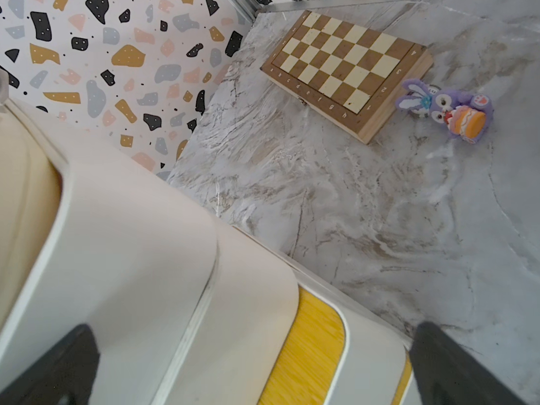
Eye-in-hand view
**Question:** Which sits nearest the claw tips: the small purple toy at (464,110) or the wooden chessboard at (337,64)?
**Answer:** Measured against the small purple toy at (464,110) and the wooden chessboard at (337,64), the gripper tips sit closer to the small purple toy.

